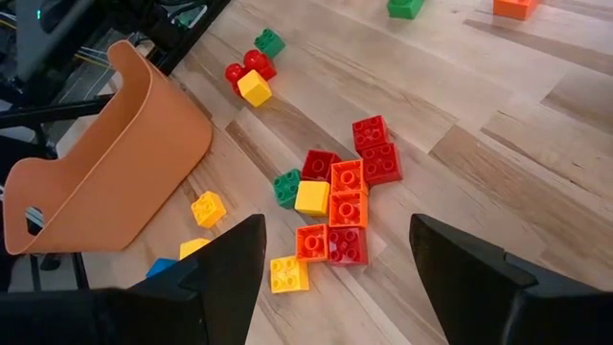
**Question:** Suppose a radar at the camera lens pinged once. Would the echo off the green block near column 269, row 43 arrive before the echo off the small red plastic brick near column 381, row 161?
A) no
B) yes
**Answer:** A)

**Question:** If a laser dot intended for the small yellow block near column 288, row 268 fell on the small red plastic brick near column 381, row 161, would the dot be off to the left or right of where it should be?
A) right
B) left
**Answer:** A)

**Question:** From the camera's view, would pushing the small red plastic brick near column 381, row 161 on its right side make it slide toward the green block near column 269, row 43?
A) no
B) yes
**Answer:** B)

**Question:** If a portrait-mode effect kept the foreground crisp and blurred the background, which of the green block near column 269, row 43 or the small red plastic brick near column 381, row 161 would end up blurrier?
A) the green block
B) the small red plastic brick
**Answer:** A)

